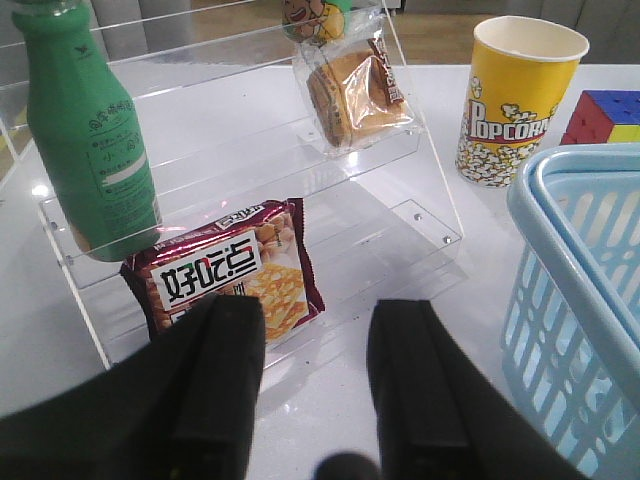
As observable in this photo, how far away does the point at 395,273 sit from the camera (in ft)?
1.676

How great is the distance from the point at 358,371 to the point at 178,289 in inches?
6.78

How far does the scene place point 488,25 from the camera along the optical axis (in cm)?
56.4

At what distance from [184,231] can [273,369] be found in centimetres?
14.3

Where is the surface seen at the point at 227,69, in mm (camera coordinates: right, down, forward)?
(-79, -126, 418)

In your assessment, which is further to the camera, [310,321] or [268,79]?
[268,79]

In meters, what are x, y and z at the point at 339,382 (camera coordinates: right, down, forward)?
(0.016, 0.139, 0.416)

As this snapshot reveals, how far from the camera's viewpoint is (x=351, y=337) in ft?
1.475

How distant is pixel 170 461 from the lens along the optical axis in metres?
0.074

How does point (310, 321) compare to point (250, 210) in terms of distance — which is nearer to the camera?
point (250, 210)

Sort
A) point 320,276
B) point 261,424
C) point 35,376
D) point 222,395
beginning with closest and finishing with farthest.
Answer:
point 222,395
point 261,424
point 35,376
point 320,276

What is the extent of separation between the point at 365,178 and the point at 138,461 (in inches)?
22.96

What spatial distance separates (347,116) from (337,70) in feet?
0.139

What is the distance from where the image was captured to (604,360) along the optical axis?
0.783 feet

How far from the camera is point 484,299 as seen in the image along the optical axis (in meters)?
0.487

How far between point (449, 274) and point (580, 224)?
0.511 feet

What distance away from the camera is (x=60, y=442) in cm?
6.2

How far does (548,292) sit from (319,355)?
0.650 ft

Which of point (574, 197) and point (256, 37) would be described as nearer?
point (574, 197)

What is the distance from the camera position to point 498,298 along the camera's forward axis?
48.8 cm

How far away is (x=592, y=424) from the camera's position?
289 millimetres

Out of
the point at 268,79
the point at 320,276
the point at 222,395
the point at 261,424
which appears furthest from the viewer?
the point at 268,79

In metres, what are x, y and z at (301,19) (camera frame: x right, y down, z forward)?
(-0.018, -0.182, 0.452)
